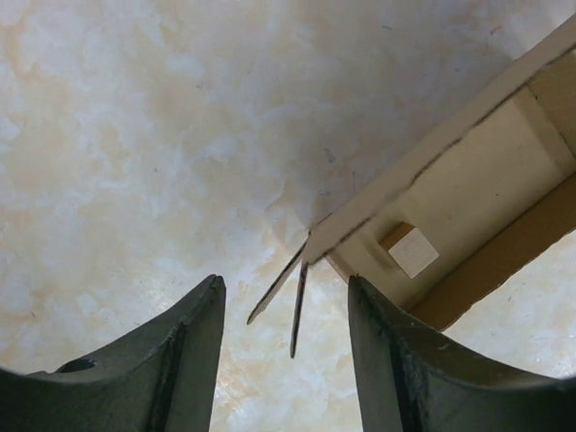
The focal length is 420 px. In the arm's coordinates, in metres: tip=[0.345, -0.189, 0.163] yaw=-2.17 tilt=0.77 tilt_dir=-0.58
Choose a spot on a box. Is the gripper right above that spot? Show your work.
Box: at (528, 160)
Where the gripper would land: (290, 240)
Offset right in the picture ~ 0.165 m
Offset up in the picture ~ 0.056 m
Picture right, in the arm's axes = (cos(yaw), sin(yaw)) = (cos(-2.17), sin(-2.17)) = (-0.564, -0.826)
Picture up, in the arm's axes = (-sin(yaw), cos(yaw)) = (0.826, -0.564)
Move = offset right * picture right + offset up * picture up = 0.165 * (-0.564, -0.826) + 0.056 * (0.826, -0.564) = (-0.047, -0.168) m
Target = tip + move = (0.345, -0.189) + (-0.047, -0.168) = (0.298, -0.357) m
Length of the move = sqrt((-0.047)**2 + (-0.168)**2) = 0.174 m
Lined up (within 0.02 m)? 0.174 >= 0.02, so no
